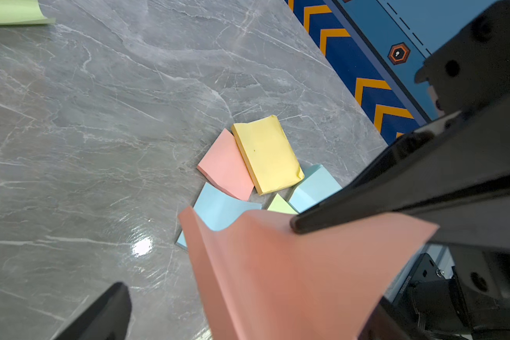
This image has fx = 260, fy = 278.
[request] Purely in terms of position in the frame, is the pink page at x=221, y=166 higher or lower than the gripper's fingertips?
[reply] higher
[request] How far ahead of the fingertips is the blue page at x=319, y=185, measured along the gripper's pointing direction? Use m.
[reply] approx. 0.251 metres
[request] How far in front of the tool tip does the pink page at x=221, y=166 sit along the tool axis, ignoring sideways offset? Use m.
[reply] approx. 0.231 metres
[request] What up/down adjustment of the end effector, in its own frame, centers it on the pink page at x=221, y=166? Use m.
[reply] 0.085 metres down
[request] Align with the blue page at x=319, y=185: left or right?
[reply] right
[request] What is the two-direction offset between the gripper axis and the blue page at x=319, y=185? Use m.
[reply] 0.111 metres right, 0.127 metres down
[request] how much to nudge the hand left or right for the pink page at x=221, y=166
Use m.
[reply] 0.028 metres left
